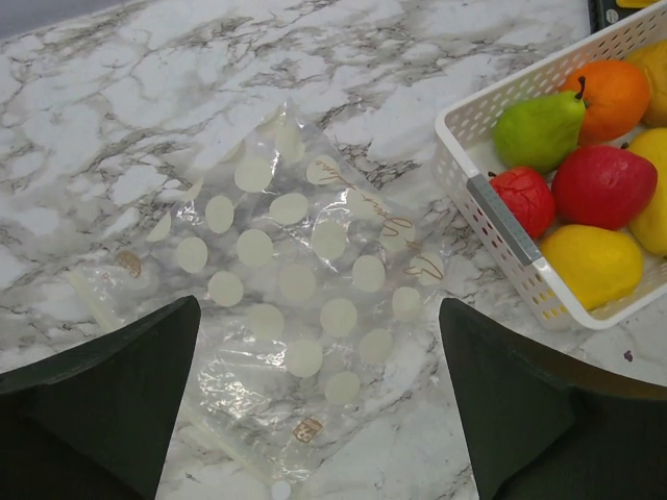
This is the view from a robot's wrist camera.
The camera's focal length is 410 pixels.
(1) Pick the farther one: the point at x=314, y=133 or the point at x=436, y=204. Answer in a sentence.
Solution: When the point at x=314, y=133 and the point at x=436, y=204 are compared by camera distance, the farther is the point at x=436, y=204.
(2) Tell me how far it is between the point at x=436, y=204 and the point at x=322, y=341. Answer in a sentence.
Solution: Measured point to point, the point at x=436, y=204 and the point at x=322, y=341 are 184 mm apart.
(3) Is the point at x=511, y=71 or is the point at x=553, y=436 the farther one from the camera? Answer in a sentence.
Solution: Comparing how far the point at x=511, y=71 and the point at x=553, y=436 are from the camera, the farther is the point at x=511, y=71.
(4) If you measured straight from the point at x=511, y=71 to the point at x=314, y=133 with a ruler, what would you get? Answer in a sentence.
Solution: The distance from the point at x=511, y=71 to the point at x=314, y=133 is 262 mm.
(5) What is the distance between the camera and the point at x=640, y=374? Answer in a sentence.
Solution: The range from the camera to the point at x=640, y=374 is 349 mm.
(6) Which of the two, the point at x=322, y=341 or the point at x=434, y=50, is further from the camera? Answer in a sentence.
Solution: Looking at the point at x=322, y=341 and the point at x=434, y=50, the one further back is the point at x=434, y=50.
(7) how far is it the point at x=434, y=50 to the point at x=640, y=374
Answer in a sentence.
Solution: From the point at x=434, y=50 to the point at x=640, y=374 it is 389 mm.
